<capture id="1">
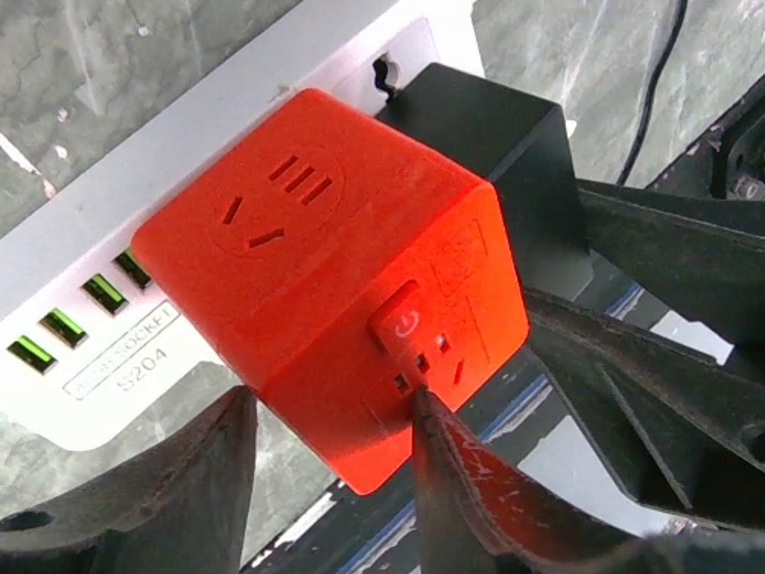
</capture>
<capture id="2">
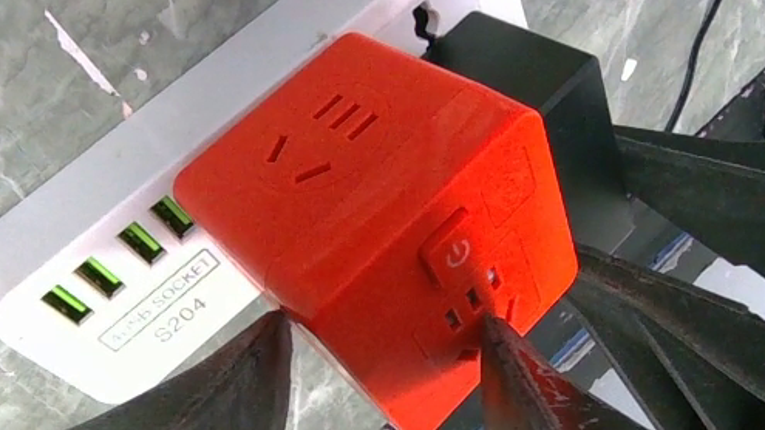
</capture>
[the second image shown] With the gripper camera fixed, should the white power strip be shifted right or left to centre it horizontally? right
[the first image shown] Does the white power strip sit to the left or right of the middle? left
